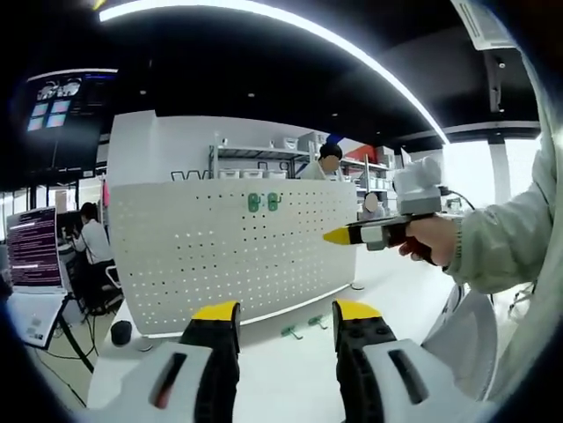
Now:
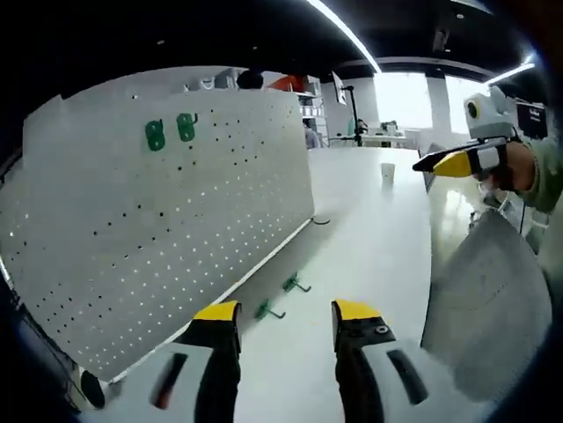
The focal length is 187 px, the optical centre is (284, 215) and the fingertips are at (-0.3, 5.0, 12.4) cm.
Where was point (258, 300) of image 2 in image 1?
[286, 326]
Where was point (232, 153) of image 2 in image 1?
[299, 224]
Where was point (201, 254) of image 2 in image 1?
[252, 284]
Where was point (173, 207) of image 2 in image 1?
[247, 249]
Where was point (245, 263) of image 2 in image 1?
[284, 301]
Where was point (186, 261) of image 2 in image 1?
[241, 285]
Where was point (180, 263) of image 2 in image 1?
[237, 285]
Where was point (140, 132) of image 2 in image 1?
[244, 198]
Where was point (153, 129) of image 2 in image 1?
[252, 199]
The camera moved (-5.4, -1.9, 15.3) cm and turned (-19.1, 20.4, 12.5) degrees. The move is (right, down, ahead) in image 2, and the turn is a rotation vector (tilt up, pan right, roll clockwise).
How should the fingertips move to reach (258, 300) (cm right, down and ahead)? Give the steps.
In image 1: (286, 326)
Lens distortion: too large to triangulate
Estimated depth ≈ 31.9 cm
Right of the camera ≈ -4.9 cm
Down from the camera ≈ 15.8 cm
Offset = (right, down, depth) - fingertips = (-4.9, 15.8, 31.9) - (-0.3, 5.0, 12.4) = (-4.6, 10.8, 19.5) cm
Between the fingers? no
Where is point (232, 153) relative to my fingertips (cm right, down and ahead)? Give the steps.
In image 1: (299, 224)
Lens distortion: too large to triangulate
Estimated depth ≈ 30.4 cm
Right of the camera ≈ -9.0 cm
Down from the camera ≈ -10.7 cm
Offset = (right, down, depth) - fingertips = (-9.0, -10.7, 30.4) - (-0.3, 5.0, 12.4) = (-8.7, -15.7, 18.0) cm
Between the fingers? no
